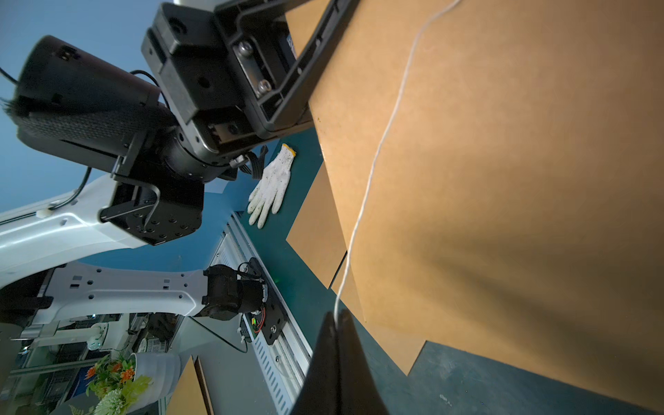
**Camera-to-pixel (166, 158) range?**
Around 192 mm.

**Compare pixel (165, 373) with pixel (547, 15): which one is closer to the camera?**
Pixel (547, 15).

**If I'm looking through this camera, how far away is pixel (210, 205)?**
Around 730 mm.

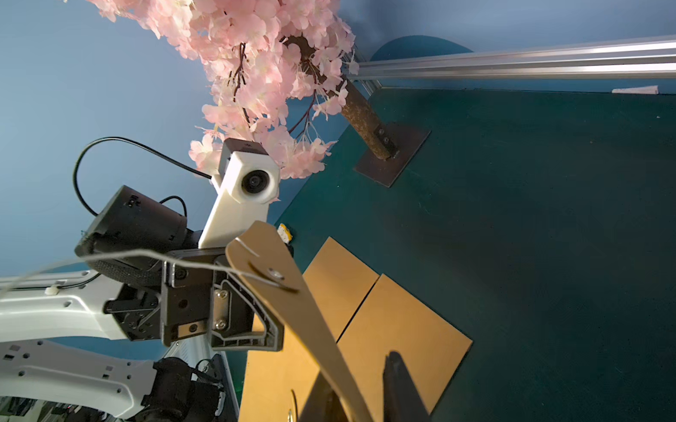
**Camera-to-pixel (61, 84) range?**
Around 572 mm.

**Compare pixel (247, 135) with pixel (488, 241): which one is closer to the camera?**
Pixel (247, 135).

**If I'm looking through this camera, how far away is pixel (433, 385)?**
Around 348 mm.

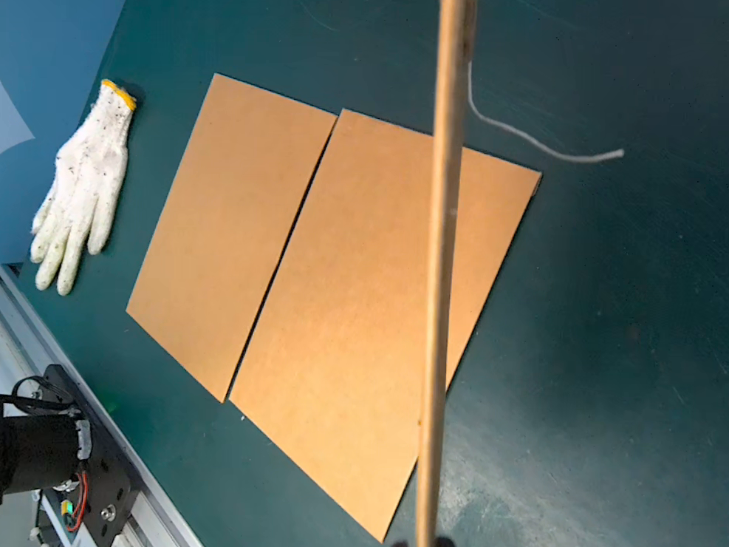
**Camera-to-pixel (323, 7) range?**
Around 435 mm.

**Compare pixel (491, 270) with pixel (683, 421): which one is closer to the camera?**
Pixel (683, 421).

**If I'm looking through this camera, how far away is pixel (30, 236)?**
Around 727 mm.

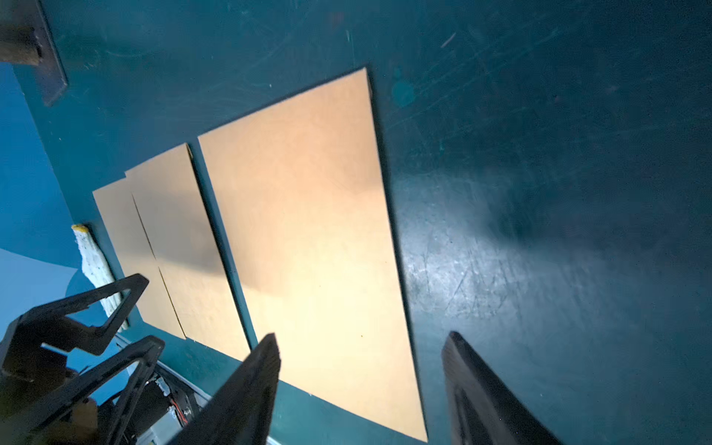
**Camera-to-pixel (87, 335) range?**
Around 227 mm.

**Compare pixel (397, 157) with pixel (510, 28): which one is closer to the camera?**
Pixel (510, 28).

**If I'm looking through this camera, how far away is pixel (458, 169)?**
Around 126 mm.

